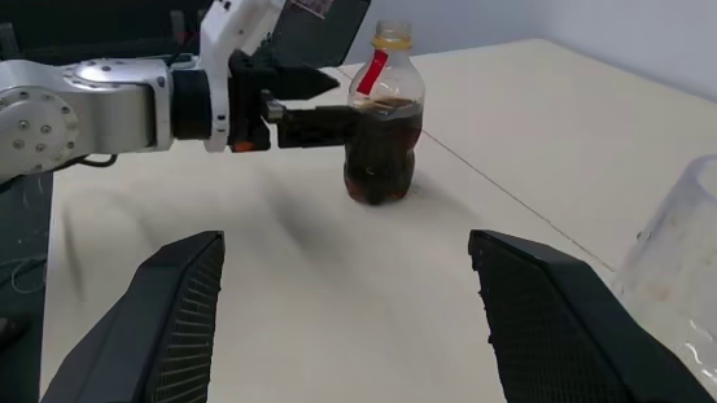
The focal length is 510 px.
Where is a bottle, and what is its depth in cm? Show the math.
Location: (387, 93)
Endpoints: (377, 203), (393, 21)
Apparent size = √((393 - 377)² + (203 - 21)²) = 183 px
Actual size ≈ 14.4 cm
Distance = focal length · actual size / apparent size = 510 · 14.4 / 183 = 40.1 cm
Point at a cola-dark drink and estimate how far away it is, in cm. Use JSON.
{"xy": [381, 149], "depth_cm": 39.8}
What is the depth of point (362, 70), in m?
0.399
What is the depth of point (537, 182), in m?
0.467
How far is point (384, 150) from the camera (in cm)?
39.9
